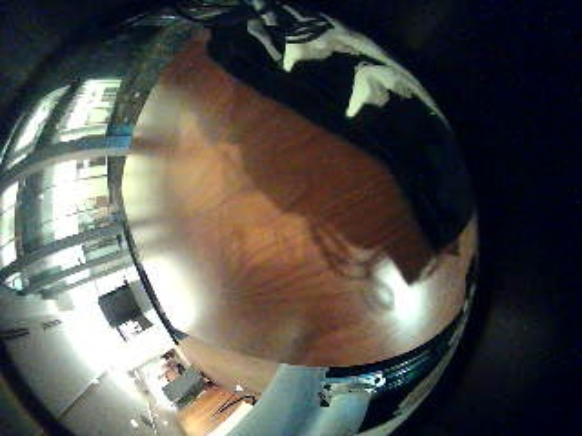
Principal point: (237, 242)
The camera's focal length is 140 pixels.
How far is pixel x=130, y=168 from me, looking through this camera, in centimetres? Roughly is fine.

32 centimetres

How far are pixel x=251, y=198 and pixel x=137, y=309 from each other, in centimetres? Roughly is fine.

568 centimetres

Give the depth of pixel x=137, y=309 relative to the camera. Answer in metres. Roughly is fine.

3.82 metres

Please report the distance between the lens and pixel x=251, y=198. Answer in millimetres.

112 millimetres

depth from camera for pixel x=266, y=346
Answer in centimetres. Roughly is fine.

15 centimetres

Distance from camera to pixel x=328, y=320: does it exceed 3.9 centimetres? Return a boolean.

True

